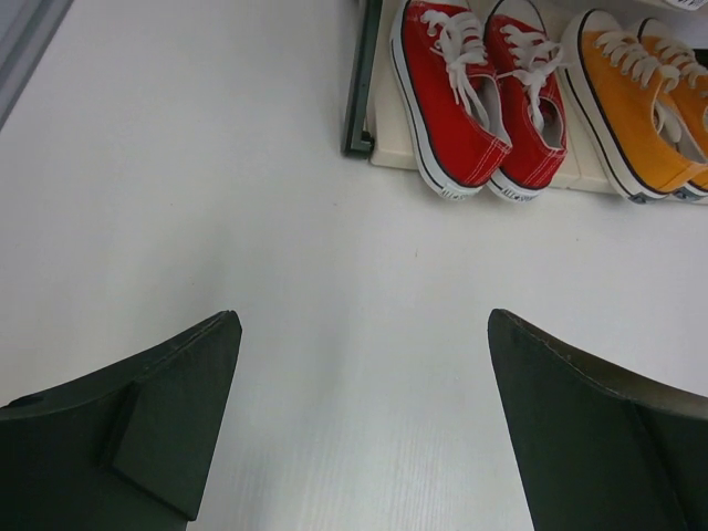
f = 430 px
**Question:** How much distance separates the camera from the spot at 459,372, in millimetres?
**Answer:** 371 millimetres

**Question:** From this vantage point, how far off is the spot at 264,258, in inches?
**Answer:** 14.0 inches

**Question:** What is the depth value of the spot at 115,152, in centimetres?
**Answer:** 35.1 centimetres

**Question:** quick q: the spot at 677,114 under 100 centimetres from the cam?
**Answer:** yes

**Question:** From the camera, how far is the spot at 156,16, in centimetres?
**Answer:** 40.5 centimetres

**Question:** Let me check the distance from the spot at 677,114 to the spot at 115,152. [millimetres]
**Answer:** 529 millimetres

